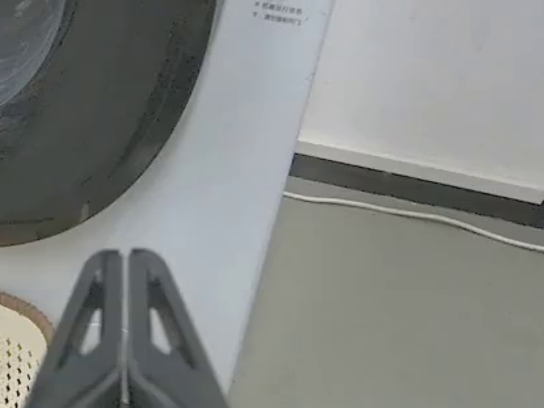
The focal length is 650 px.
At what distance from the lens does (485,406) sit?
80.4 centimetres

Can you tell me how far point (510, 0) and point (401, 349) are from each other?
466mm

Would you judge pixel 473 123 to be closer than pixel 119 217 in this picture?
No

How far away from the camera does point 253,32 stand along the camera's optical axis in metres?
0.409

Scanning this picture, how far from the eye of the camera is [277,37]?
409 millimetres

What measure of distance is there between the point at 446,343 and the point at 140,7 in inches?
25.76

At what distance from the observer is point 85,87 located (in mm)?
397

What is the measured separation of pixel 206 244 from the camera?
0.507 meters

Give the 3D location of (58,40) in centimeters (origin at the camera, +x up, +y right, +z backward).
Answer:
(10.5, -13.3, -39.2)

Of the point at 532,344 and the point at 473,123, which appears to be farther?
the point at 473,123

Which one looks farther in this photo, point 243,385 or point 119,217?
point 243,385

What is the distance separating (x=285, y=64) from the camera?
41.9 cm

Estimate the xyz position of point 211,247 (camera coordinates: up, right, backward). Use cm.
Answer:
(-3.3, -4.7, -50.8)

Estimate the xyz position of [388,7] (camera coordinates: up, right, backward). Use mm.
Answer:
(266, 150, -943)

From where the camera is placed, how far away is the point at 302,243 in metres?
0.982

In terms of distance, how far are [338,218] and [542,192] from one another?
0.958 feet

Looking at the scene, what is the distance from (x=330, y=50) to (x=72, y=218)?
627 millimetres

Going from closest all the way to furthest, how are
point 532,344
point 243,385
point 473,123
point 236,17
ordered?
point 236,17, point 243,385, point 532,344, point 473,123

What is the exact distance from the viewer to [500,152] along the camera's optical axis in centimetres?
104.9

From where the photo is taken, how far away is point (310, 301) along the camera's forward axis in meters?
0.886

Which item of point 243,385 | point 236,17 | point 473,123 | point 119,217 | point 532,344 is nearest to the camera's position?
point 236,17

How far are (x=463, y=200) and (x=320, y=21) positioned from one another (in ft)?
2.453

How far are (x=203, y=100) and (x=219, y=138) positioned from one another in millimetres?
29
